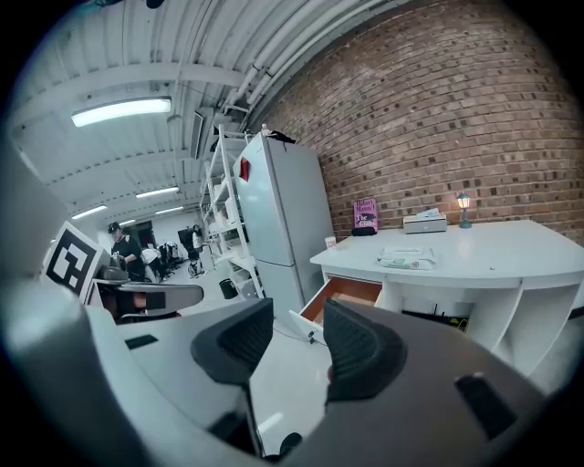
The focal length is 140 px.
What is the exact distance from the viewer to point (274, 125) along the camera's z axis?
4.816 ft

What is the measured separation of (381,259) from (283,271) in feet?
2.024

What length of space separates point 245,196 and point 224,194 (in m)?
0.611

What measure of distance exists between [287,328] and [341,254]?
3.149 feet

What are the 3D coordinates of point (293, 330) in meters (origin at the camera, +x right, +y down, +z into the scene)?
(-0.009, 0.858, 1.055)

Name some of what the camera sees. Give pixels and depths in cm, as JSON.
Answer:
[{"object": "drawer", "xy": [342, 293], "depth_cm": 70.2}]

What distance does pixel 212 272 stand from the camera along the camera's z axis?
3267 mm

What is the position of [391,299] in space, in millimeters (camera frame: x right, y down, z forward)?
(474, 329, 552)

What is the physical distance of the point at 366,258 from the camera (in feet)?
1.765

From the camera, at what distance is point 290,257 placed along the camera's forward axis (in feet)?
2.685

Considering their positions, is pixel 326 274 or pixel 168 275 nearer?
pixel 326 274

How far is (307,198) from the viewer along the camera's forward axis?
96.3cm

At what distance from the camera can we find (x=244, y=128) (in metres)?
1.824

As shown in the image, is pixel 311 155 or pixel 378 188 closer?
pixel 378 188

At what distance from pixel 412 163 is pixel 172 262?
6.513 meters

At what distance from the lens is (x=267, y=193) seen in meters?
0.796

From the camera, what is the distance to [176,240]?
4120mm

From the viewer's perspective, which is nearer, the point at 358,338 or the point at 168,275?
the point at 358,338
